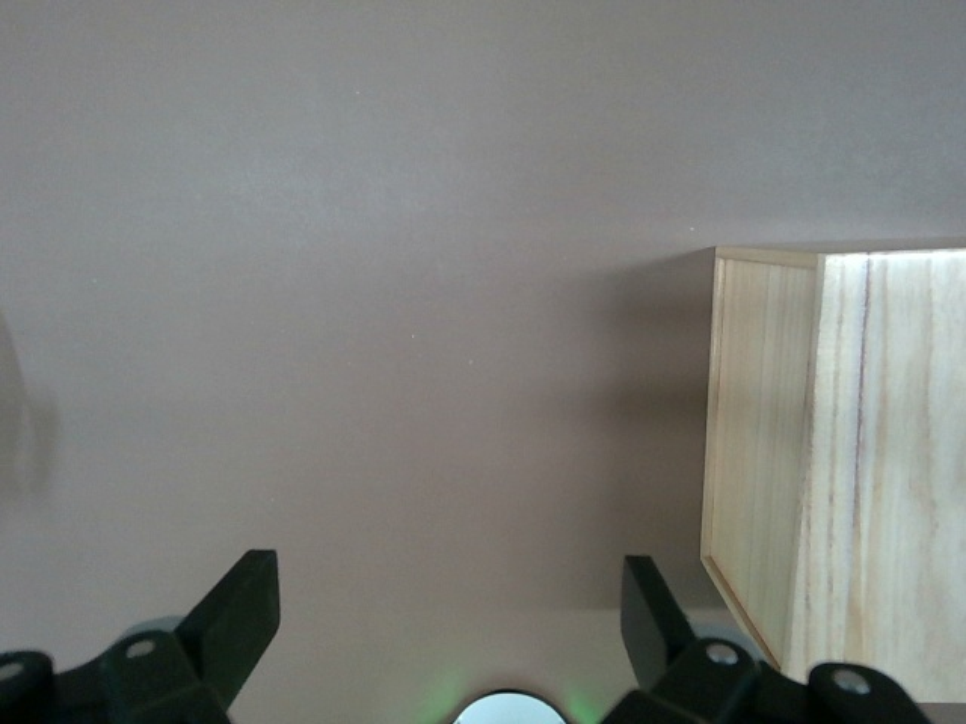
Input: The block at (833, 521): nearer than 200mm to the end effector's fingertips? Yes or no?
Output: No.
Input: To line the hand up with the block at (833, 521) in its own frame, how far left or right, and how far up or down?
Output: Right by 257mm, down by 69mm.
